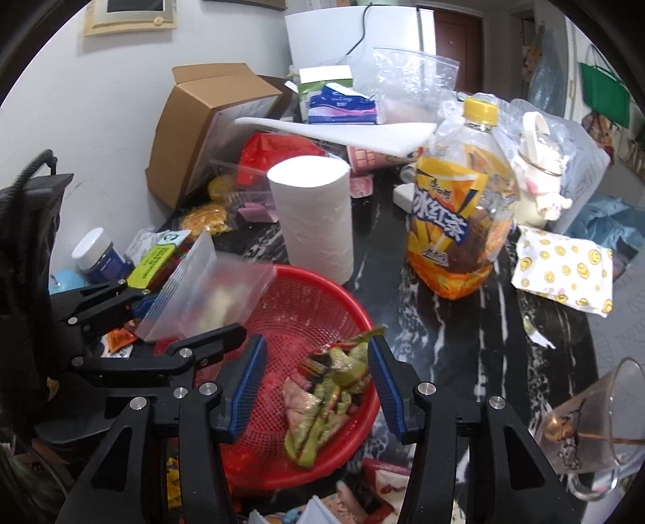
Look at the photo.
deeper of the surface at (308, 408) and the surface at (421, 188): The surface at (421, 188)
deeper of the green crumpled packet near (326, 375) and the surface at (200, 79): The surface at (200, 79)
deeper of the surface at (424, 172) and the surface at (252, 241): The surface at (252, 241)
